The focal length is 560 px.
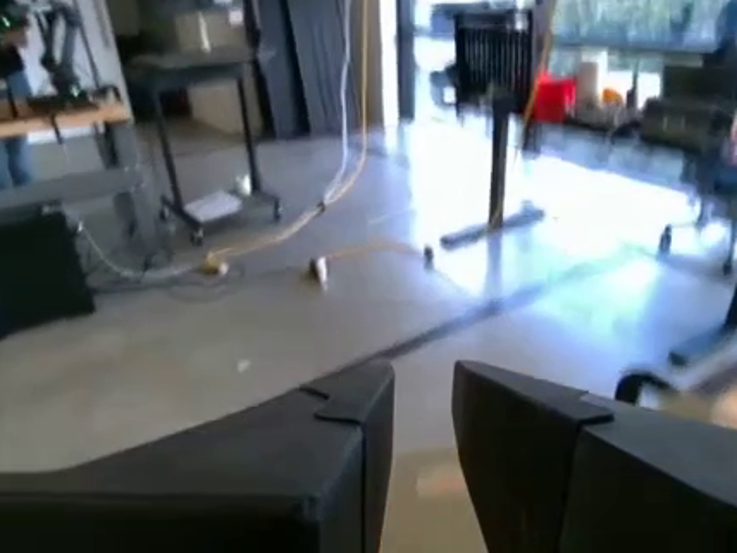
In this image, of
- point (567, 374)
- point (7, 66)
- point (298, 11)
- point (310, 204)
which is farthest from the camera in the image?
point (298, 11)

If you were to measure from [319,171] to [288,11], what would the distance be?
4.332 ft

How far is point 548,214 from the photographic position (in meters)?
3.047

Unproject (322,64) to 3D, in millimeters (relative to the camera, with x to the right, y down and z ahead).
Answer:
(-350, -1620, 4315)

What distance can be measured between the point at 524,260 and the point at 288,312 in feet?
3.686

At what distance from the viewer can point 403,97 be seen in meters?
4.407

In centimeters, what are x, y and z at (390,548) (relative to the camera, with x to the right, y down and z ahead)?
(1.3, 16.5, 33.2)

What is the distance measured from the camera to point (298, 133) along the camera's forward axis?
177.07 inches

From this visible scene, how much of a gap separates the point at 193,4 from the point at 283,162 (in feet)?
4.619

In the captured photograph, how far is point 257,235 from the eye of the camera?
2936mm

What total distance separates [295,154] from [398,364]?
106.20 inches

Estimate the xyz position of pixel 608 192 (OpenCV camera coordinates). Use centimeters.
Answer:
(142.5, -49.9, 330.0)

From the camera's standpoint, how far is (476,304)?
226.3 cm

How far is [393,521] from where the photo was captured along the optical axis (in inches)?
13.68

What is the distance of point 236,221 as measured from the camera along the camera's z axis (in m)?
3.114

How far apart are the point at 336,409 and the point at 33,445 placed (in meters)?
1.919

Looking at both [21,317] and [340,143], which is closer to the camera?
[21,317]

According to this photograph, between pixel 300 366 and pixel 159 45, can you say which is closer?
pixel 300 366

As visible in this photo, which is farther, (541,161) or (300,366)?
(541,161)

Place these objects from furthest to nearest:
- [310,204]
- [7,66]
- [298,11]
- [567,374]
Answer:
[298,11], [310,204], [7,66], [567,374]

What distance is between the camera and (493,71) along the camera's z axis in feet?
7.742

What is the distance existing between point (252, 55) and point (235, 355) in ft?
5.574

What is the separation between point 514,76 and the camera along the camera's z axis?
2317mm
